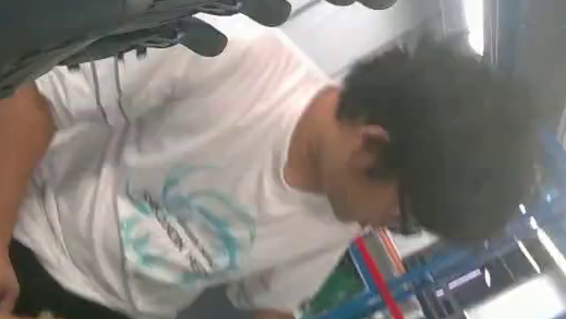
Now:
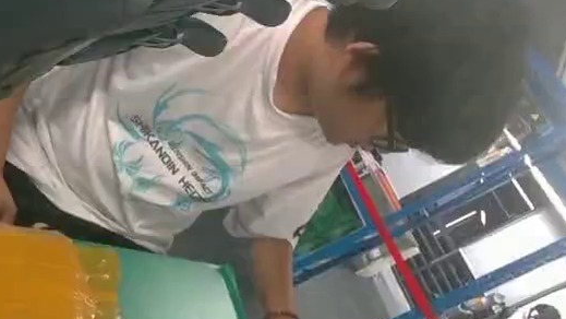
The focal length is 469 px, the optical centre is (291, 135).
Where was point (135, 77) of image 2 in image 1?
[147, 151]
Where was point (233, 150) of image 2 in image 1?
[242, 226]
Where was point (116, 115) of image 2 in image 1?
[125, 190]
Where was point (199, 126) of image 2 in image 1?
[208, 202]
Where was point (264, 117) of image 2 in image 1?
[274, 193]
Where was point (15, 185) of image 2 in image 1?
[20, 265]
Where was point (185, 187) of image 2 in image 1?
[192, 263]
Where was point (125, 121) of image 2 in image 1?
[134, 197]
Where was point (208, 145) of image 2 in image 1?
[217, 221]
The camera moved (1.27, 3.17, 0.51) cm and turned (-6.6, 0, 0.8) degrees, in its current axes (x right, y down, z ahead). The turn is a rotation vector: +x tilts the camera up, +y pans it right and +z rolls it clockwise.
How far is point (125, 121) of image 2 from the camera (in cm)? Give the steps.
Same point in image 1: (134, 197)
Lens distortion: small
Without the rotation = (134, 197) rotated by (6.6, 0, -0.8) degrees = (136, 145)
Parallax in y = 145 − 121 = 24 px
Pixels from centre = 145 − 135 = 10 px
Depth = (focal length × move down − pixels from centre × move ahead) ÷ parallax = (469 × 3.17 − 10 × 0.51) ÷ 24 = (1486.73 − 5.1) ÷ 24 = 1481.63 ÷ 24 = 61.7 cm
